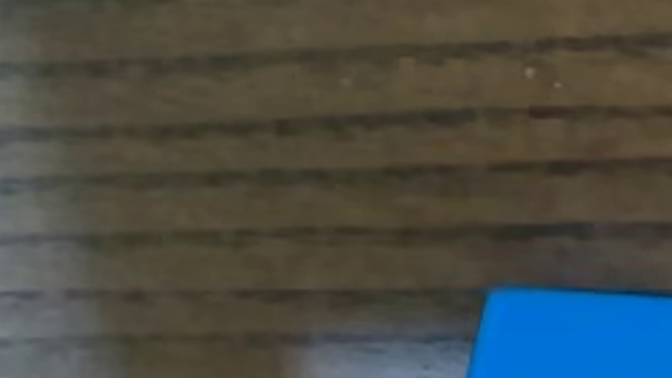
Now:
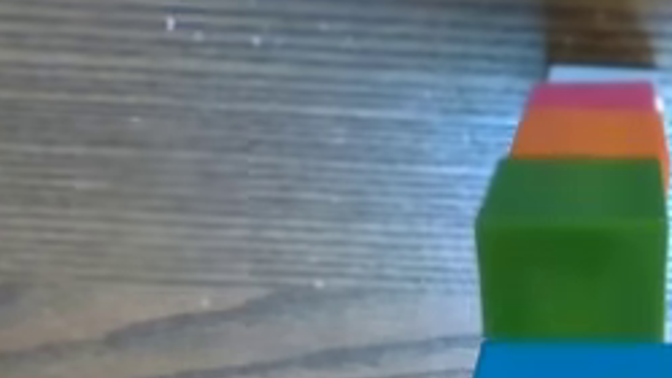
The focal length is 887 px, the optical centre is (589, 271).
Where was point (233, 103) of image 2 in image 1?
out of view
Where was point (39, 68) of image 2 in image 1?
out of view
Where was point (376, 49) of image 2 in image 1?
out of view
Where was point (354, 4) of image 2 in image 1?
out of view
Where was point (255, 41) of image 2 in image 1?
out of view
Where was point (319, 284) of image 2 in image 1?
out of view
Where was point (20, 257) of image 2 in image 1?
out of view
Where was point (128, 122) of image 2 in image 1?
out of view
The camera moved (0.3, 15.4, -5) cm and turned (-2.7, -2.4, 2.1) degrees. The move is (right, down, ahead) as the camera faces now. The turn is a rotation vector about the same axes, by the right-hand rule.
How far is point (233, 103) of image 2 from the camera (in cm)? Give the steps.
Same point in image 1: out of view, so can't triangulate
Estimated depth ≈ 21.5 cm
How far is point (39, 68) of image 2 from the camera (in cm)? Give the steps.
Same point in image 1: out of view, so can't triangulate
Estimated depth ≈ 21.2 cm
